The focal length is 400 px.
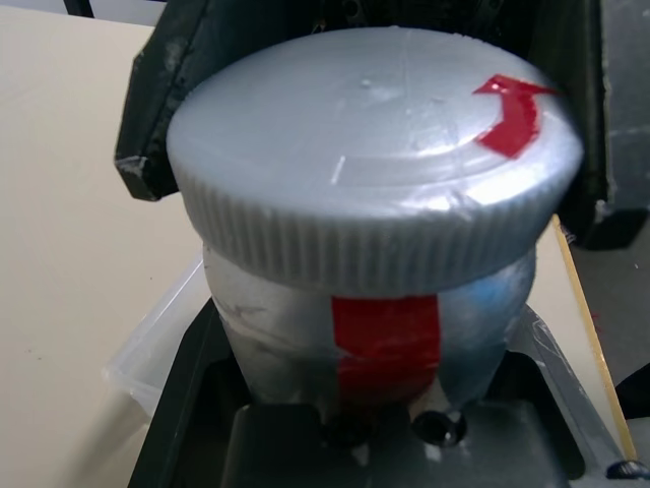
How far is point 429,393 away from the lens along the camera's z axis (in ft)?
0.22

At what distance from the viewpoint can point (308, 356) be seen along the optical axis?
64 millimetres

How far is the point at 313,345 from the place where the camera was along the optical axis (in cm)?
6.2

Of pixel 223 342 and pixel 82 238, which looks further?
pixel 82 238

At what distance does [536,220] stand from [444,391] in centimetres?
3.3

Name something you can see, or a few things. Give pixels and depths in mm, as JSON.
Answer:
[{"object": "bottle", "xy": [385, 346], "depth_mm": 60}]

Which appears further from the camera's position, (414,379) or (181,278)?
(181,278)

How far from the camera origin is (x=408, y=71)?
0.07m

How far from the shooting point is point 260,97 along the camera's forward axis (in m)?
0.07

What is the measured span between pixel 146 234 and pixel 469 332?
0.28 metres

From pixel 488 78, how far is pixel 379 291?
3.7 cm

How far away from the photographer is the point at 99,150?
1.243ft

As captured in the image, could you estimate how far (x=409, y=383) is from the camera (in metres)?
0.06

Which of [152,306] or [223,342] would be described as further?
[152,306]

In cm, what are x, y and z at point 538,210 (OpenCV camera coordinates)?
(2.6, -0.4, 4.9)

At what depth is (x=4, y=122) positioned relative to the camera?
39.9cm

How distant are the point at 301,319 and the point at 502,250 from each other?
0.098 feet

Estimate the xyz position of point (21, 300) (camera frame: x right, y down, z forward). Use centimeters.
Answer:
(-18.5, 3.3, 24.2)
